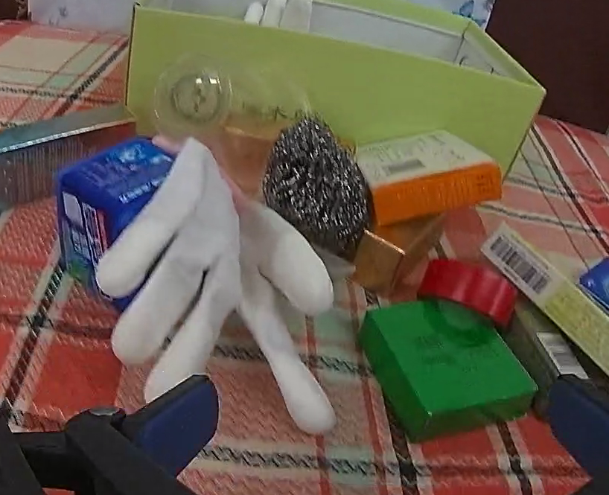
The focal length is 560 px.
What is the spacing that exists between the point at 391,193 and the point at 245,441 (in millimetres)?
132

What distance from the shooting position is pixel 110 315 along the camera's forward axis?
0.741ft

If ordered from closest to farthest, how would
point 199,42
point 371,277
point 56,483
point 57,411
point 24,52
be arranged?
point 56,483
point 57,411
point 371,277
point 199,42
point 24,52

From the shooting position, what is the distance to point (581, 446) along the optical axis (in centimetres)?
10.5

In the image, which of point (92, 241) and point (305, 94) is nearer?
point (92, 241)

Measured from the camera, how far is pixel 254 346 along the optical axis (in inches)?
9.01

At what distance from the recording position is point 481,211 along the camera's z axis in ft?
1.192

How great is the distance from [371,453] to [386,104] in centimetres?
22.1

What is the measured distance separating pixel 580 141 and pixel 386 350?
16.47 inches

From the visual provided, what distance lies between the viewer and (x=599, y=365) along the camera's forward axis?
0.234 meters

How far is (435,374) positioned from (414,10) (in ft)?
1.146

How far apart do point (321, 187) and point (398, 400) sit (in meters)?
0.098

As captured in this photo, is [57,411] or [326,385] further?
[326,385]

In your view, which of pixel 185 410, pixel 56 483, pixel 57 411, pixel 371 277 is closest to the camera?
pixel 56 483

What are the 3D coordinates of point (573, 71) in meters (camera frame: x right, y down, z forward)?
(0.297, -0.201, 0.547)

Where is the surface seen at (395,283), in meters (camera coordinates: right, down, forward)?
(0.045, 0.018, 0.270)

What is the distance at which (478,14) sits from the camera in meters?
0.511

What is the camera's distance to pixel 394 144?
336 millimetres

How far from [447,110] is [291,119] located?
101 millimetres

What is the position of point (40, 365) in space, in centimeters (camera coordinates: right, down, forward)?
(-10.4, 4.5, 19.5)

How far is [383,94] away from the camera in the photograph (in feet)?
1.095

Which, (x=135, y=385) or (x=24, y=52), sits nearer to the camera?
(x=135, y=385)

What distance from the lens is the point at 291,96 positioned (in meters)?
0.330
